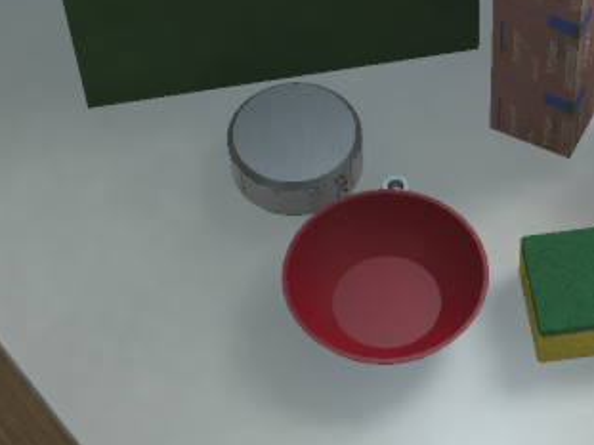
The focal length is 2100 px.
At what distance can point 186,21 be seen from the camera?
133.4 cm

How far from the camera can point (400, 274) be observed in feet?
4.260

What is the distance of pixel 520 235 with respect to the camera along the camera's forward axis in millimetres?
1314

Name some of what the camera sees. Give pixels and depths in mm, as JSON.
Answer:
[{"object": "bowl", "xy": [384, 275], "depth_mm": 1298}]

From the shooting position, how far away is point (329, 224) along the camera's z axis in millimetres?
1295

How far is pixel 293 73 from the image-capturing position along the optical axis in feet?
4.566

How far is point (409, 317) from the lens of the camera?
1.280m

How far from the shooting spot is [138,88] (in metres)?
1.381
